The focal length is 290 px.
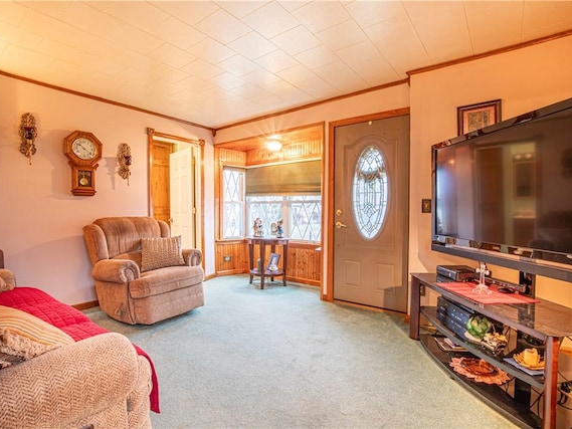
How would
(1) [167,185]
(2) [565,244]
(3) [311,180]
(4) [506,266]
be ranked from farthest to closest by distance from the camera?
(1) [167,185]
(3) [311,180]
(4) [506,266]
(2) [565,244]

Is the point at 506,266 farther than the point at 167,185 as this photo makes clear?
No

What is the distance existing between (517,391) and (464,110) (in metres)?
2.14

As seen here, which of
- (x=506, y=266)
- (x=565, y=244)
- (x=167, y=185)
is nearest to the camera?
(x=565, y=244)

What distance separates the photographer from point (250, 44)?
7.53 feet

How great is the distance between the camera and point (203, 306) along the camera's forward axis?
131 inches

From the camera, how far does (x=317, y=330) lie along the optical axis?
2712mm

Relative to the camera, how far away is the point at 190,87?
312 centimetres

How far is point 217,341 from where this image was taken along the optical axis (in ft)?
7.99

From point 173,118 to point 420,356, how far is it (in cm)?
411

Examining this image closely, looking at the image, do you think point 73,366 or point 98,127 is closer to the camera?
point 73,366

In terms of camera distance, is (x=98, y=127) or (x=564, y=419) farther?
(x=98, y=127)

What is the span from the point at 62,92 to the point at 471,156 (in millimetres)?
3976

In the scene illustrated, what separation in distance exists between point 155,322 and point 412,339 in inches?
92.7

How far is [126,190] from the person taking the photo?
11.8 ft

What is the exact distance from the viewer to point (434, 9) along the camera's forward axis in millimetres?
1953

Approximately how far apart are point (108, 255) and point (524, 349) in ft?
11.7

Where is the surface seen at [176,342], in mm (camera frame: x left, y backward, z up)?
(929, -2404, -1080)

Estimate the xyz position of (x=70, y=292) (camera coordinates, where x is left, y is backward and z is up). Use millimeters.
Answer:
(2393, -3114, -872)

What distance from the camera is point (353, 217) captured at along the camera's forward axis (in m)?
3.44

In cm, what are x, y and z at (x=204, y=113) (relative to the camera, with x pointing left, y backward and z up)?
(114, -398, 141)

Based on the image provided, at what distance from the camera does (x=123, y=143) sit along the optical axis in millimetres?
3552

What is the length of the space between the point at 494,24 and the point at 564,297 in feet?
6.68
